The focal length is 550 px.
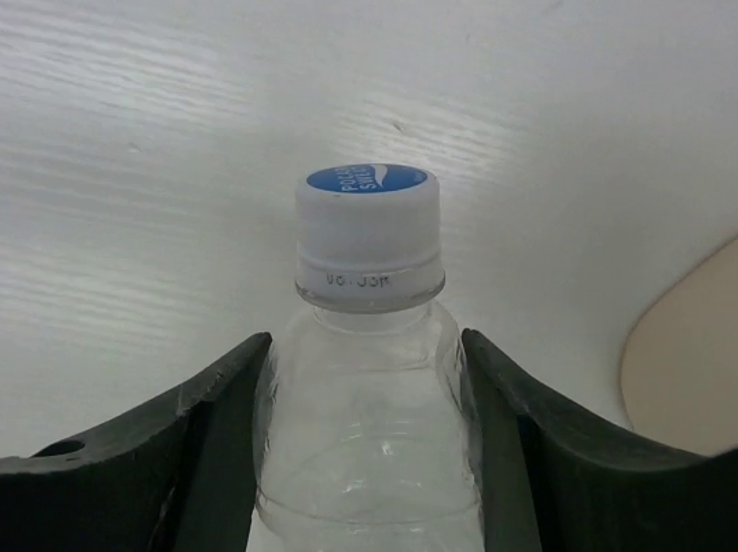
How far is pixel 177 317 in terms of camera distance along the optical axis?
21.6 centimetres

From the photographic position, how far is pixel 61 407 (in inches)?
8.62

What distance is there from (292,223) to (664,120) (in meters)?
0.16

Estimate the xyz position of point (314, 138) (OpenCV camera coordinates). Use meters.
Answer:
(-0.021, -0.052, 0.204)

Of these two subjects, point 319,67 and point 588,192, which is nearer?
point 319,67

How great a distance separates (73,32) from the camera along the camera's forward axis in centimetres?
18.2

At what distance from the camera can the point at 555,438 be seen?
0.07 meters

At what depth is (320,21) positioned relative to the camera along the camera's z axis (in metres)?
0.19

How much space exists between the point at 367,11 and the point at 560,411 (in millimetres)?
161

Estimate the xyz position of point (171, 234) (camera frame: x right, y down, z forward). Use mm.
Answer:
(-74, -16, 206)

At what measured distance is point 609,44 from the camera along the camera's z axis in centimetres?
21.1

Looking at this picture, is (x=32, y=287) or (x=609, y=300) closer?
(x=32, y=287)

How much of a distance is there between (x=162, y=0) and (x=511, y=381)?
6.65 inches

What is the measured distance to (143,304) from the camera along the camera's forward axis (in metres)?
0.21

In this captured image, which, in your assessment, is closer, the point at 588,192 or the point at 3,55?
the point at 3,55

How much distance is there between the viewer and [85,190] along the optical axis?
0.20 meters

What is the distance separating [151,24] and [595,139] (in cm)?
17.4
